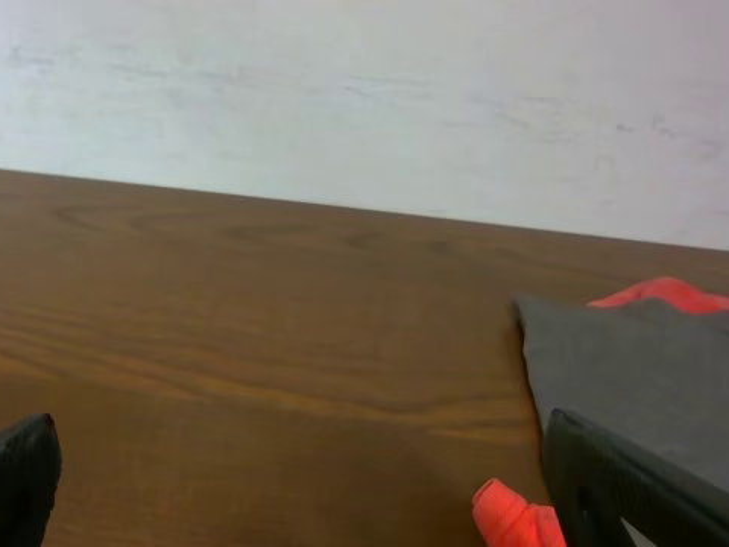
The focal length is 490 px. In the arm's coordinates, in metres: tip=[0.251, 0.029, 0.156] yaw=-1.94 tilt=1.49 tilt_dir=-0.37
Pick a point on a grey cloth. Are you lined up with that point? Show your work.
Grey cloth: at (670, 374)
Where the gripper would land if it went straight down: below the image
Error right in the image: about 0.284 m
Error up in the image: about 0.218 m
Image right, in the arm's axes = (cos(yaw), sin(yaw)) = (cos(-1.94), sin(-1.94)) = (-0.361, -0.933)
Image up, in the arm's axes = (-sin(yaw), cos(yaw)) = (0.933, -0.361)
Move = error right * image right + error up * image up = 0.284 * (-0.361, -0.933) + 0.218 * (0.933, -0.361) = (0.101, -0.344) m
Target = tip + move = (0.251, 0.029) + (0.101, -0.344) = (0.352, -0.315) m
Distance to move = sqrt(0.101^2 + (-0.344)^2) = 0.359 m
Lined up (within 0.02 m)? 0.359 >= 0.02, so no
